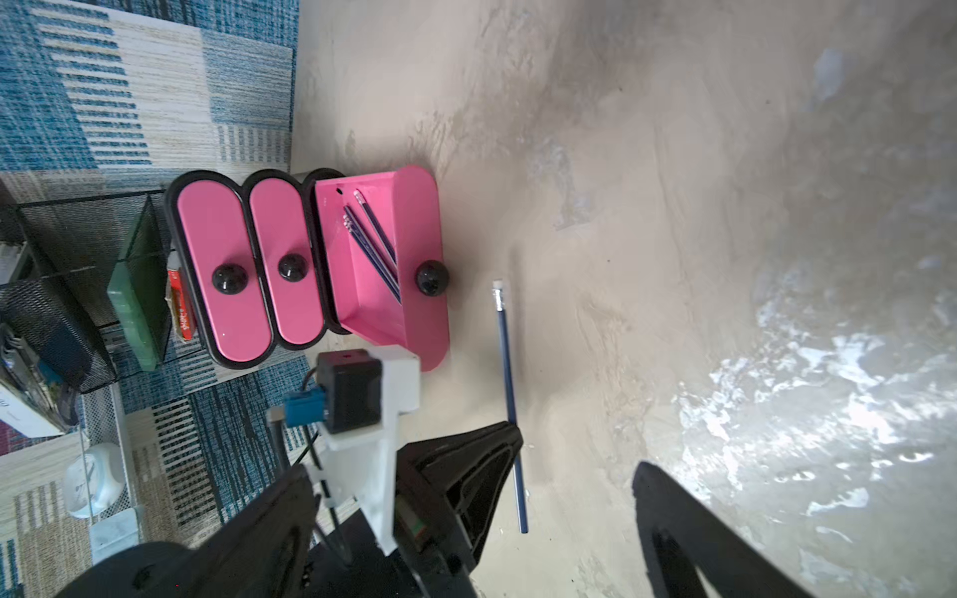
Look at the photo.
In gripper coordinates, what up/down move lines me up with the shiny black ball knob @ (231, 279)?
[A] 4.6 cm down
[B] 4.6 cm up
[A] 4.6 cm down
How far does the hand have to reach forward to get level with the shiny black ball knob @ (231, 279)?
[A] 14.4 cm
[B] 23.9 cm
[B] 23.9 cm
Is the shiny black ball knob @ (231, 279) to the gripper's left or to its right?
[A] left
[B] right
[A] left
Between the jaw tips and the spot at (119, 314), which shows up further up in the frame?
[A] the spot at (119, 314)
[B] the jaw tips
[A] the spot at (119, 314)
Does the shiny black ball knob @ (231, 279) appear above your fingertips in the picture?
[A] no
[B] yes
[B] yes
